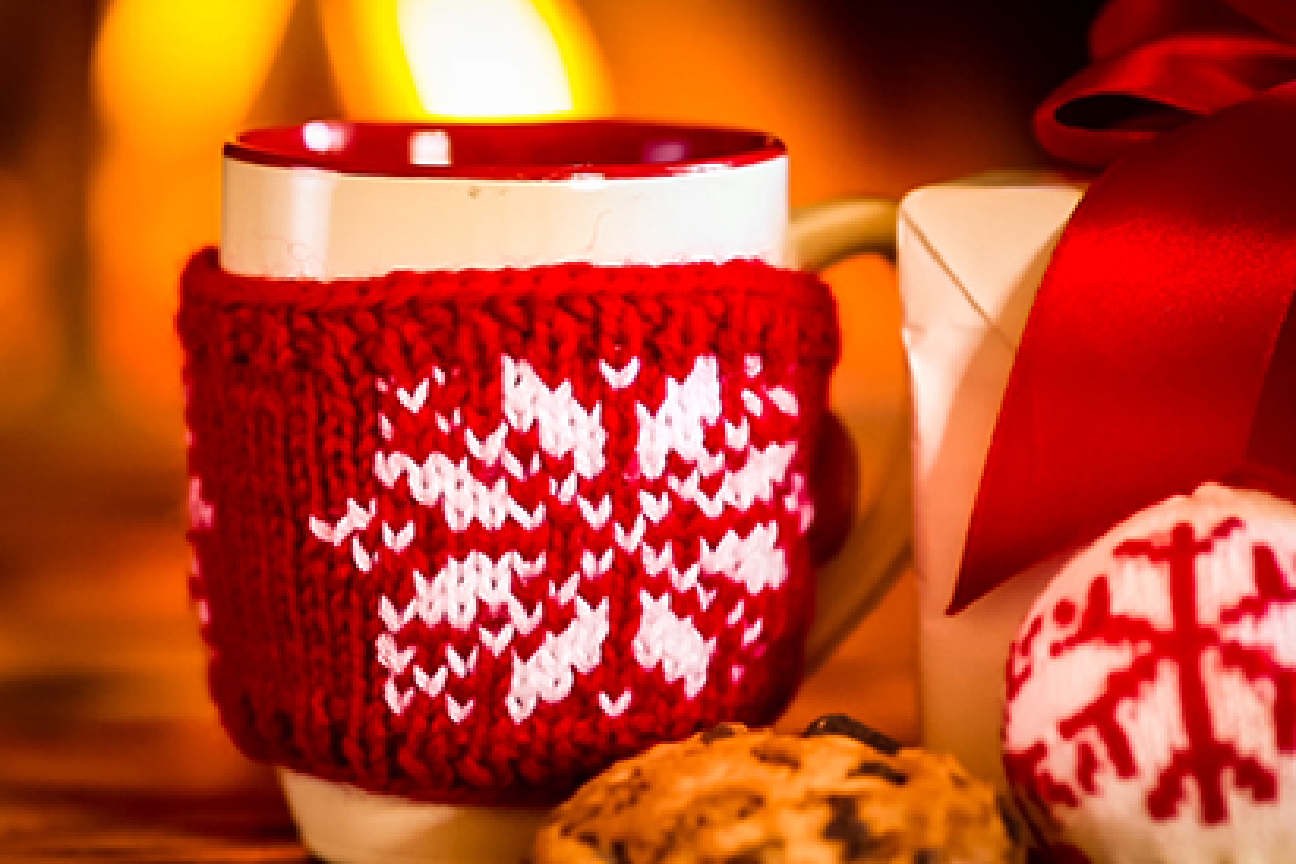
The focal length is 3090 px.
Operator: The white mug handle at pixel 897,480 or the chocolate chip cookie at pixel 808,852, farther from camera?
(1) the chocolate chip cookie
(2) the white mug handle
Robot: 2
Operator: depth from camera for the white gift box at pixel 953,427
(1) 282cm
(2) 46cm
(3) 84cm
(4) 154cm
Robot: 2
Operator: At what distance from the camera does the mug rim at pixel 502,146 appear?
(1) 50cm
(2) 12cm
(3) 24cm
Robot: 1
